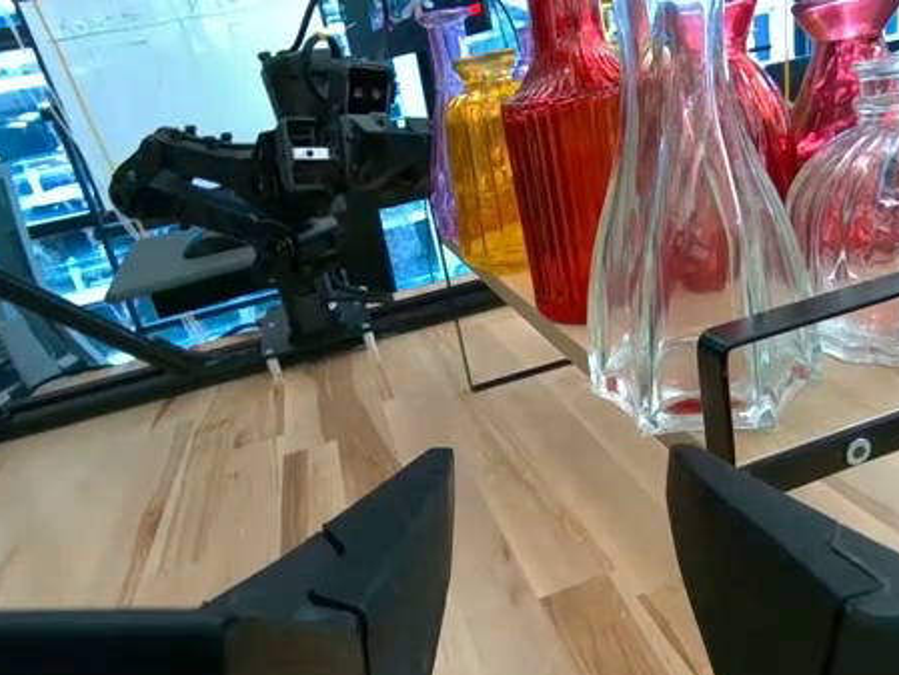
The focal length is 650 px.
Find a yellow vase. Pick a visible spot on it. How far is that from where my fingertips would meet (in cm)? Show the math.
Where the fingertips would meet: pixel (564, 474), depth ≈ 10.9 cm
Yellow vase: pixel (493, 247), depth ≈ 36.6 cm
Forward = object depth - fingertip depth = 36.6 - 10.9 = 25.7 cm
Right of the fingertips ≈ -1.5 cm
Down from the fingertips ≈ -8.4 cm
Straight-line distance = √(forward² + right² + down²) = √(25.7² + (-1.5)² + (-8.4)²) = 27.1 cm
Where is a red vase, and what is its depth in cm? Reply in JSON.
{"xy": [563, 107], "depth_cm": 23.4}
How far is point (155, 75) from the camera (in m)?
2.97
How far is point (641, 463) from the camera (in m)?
0.43
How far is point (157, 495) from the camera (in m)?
0.51
